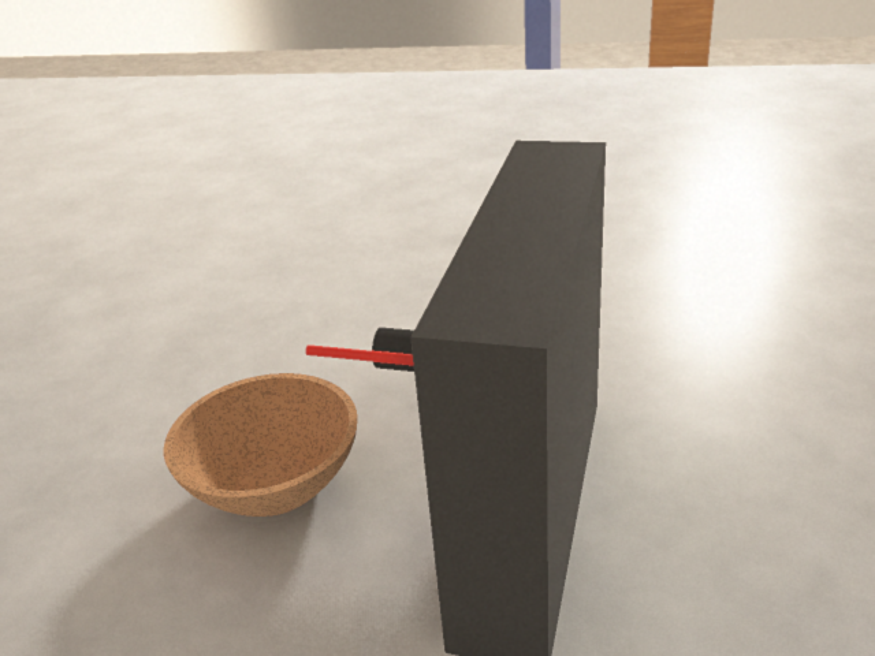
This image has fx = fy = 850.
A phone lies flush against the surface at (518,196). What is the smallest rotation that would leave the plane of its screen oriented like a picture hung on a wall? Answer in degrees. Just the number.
90
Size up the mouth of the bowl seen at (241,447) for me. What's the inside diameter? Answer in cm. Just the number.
9.5
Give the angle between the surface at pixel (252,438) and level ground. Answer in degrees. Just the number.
49
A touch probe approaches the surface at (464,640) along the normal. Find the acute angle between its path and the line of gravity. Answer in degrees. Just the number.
90
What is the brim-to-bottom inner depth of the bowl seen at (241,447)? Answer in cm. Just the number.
3.9
